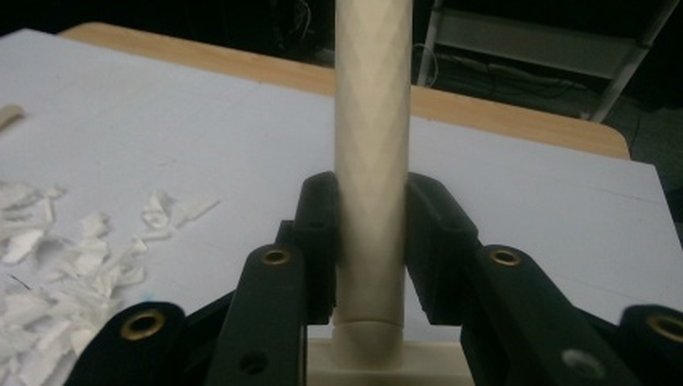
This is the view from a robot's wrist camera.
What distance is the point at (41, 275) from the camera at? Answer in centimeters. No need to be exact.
23
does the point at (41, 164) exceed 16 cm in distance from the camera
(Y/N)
Y
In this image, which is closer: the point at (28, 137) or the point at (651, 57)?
point at (28, 137)
